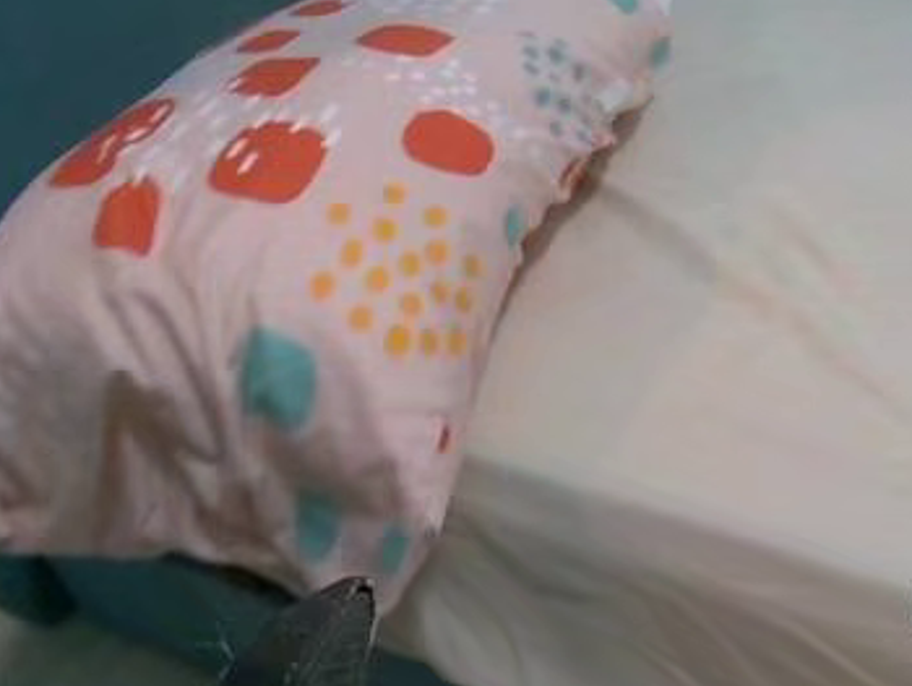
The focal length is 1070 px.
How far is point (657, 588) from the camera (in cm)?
62.0
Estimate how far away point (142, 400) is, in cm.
57.9
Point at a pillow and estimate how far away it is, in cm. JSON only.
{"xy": [212, 345], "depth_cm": 55.9}
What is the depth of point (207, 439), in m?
0.587
